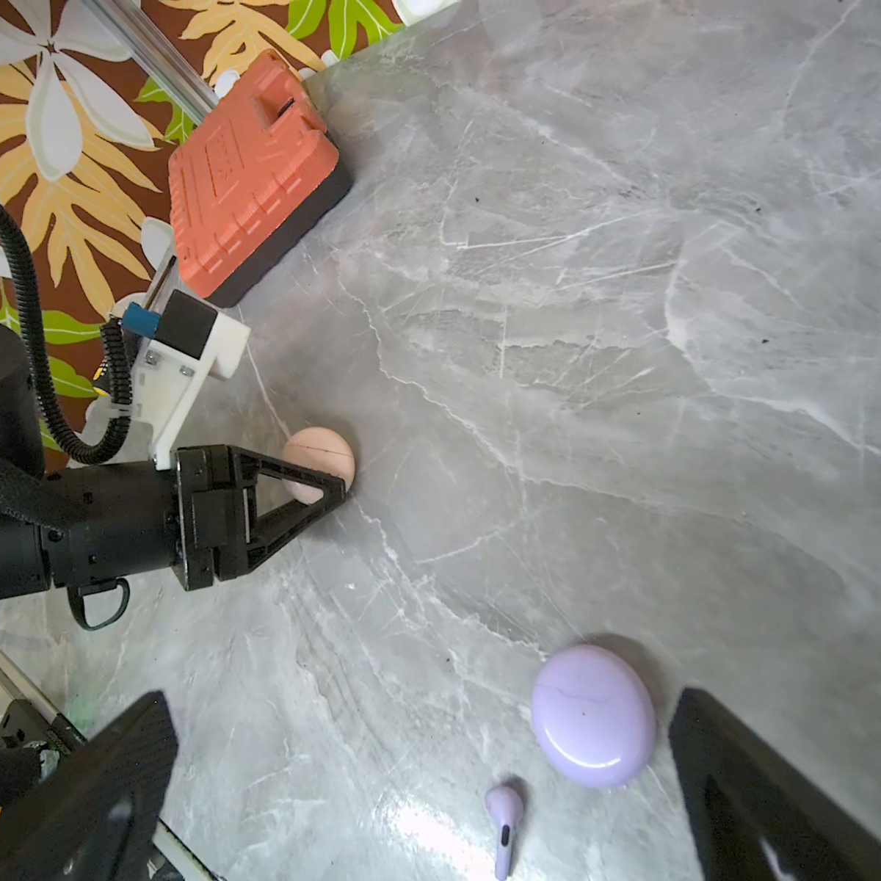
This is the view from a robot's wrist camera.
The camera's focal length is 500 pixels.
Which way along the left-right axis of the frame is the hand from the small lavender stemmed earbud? left
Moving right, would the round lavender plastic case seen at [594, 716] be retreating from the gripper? yes
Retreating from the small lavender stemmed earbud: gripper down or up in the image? up
